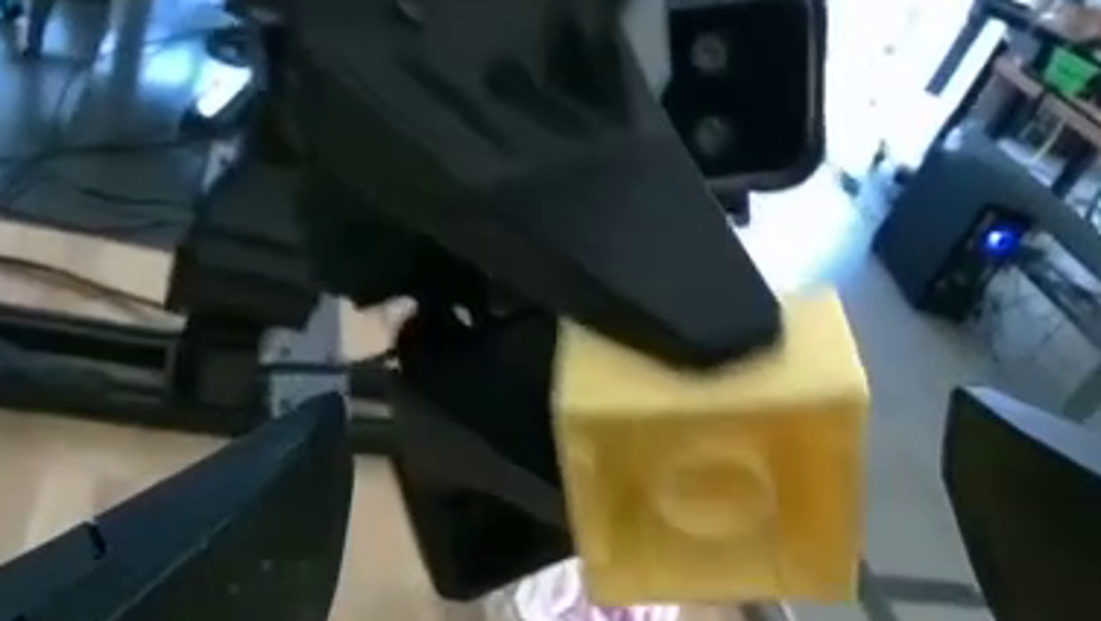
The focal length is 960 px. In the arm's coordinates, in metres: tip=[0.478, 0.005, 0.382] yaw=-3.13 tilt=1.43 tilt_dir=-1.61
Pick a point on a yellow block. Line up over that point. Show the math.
Yellow block: at (713, 461)
Going straight down, the gripper lands at: (672, 447)
Gap right in the image ≈ 0.000 m
Gap up in the image ≈ -0.012 m
Image right, in the arm's axes = (cos(yaw), sin(yaw)) = (cos(-3.13), sin(-3.13)) = (-1.000, -0.012)
Image up, in the arm's axes = (-sin(yaw), cos(yaw)) = (0.012, -1.000)
Move = gap right × image right + gap up × image up = 0.000 × (-1.000, -0.012) + (-0.012) × (0.012, -1.000) = (0.000, 0.012) m
Goal = tip + move = (0.478, 0.005) + (0.000, 0.012) = (0.478, 0.017) m
Length of the move = √(0.000² + 0.012²) = 0.012 m
Lined up before moving (within 0.02 m)? 0.012 < 0.02, so yes
